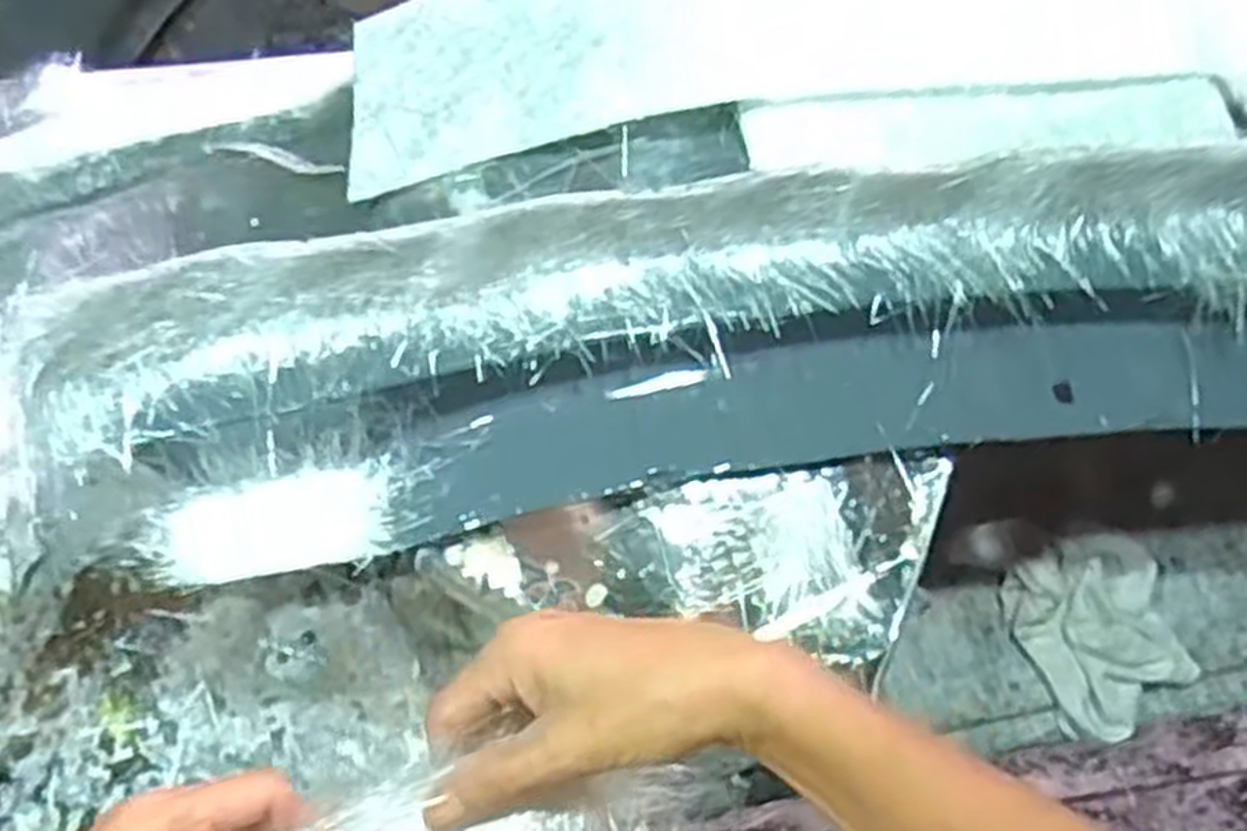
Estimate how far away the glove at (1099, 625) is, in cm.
73.0
